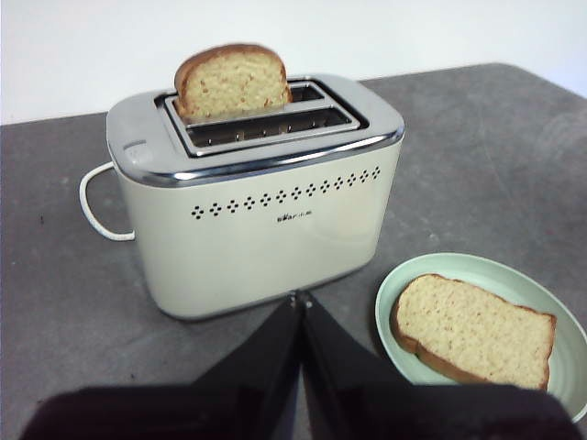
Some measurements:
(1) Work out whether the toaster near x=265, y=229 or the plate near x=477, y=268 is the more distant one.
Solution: the plate
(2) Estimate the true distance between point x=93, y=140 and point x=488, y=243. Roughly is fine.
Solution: 61 centimeters
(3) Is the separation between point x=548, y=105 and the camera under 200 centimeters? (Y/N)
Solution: Y
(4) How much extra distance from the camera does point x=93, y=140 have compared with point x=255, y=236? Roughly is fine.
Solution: 32 centimeters
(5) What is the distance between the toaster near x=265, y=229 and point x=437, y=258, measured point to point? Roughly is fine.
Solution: 23 centimeters
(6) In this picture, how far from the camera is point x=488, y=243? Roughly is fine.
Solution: 53 centimeters
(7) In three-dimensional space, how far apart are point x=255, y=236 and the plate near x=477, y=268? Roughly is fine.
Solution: 27 centimeters
